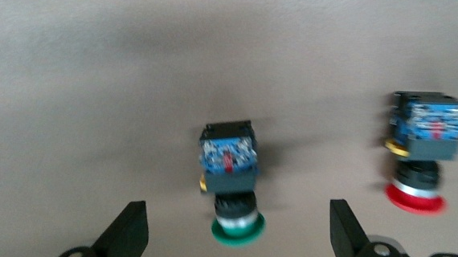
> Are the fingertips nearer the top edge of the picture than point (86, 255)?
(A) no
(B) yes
B
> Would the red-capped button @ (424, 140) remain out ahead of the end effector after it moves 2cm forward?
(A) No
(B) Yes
B
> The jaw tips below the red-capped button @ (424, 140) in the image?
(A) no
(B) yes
B
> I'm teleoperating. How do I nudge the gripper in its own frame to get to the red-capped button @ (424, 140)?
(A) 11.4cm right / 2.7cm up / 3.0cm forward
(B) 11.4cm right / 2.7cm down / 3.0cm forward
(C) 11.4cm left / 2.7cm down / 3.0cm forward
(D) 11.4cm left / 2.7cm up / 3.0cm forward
A
